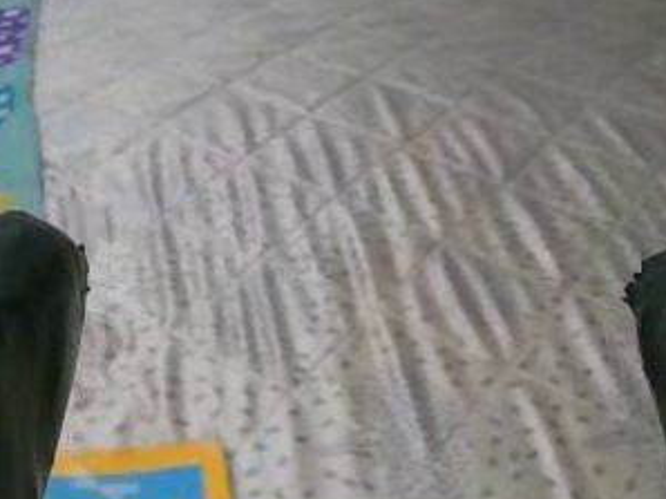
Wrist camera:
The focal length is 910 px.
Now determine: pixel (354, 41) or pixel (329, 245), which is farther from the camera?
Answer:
pixel (354, 41)
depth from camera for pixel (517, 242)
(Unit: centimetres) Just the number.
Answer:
69.2
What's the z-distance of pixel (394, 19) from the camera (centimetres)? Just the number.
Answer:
97.1
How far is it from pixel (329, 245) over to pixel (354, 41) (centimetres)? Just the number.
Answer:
32.9
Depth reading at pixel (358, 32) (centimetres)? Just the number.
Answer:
94.4
